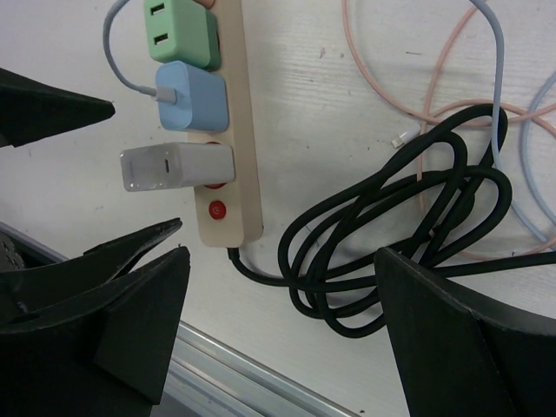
The white charger block at (168, 165) is at a depth of 213mm.
The real-world distance between the green USB charger at (182, 29) and the blue charger at (200, 109) is approximately 49mm.
The real width of the white charger block at (168, 165) is roughly 28mm.
Along its longest axis, the white charger block at (168, 165) measures 76mm.
